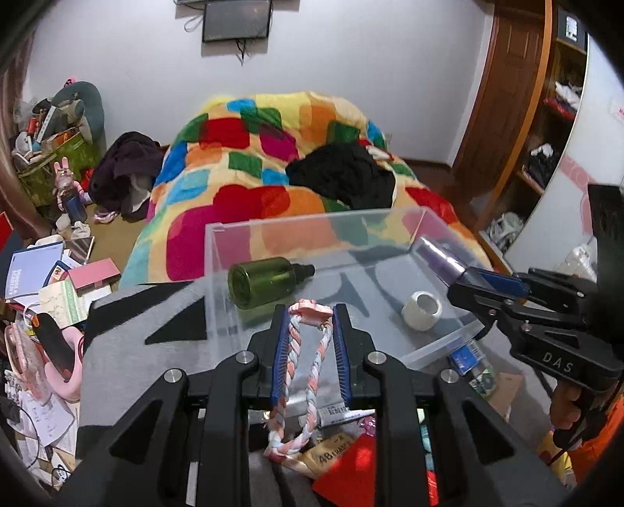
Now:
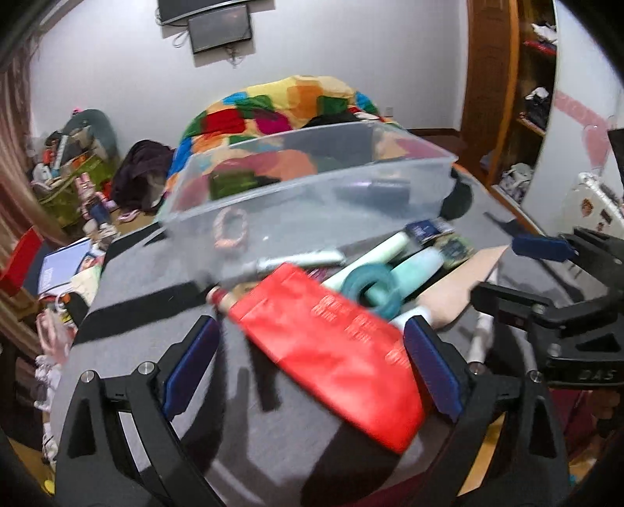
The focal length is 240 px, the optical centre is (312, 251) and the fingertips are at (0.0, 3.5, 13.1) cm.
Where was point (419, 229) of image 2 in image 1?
[460, 359]
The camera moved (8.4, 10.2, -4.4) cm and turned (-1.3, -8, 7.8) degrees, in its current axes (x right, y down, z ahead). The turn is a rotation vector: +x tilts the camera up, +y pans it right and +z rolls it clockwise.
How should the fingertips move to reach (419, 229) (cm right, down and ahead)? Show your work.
Match in image 1: (460, 359)
Lens distortion: too large to triangulate
Depth by eye ~ 21.1 cm
Right of the camera ~ 10.2 cm
Down from the camera ~ -2.1 cm
Offset = (right, down, depth) - fingertips = (10.2, -2.1, 21.1) - (0.0, 3.5, 13.1) = (10.2, -5.6, 8.0) cm
Would the fingertips close on that exact spot? no
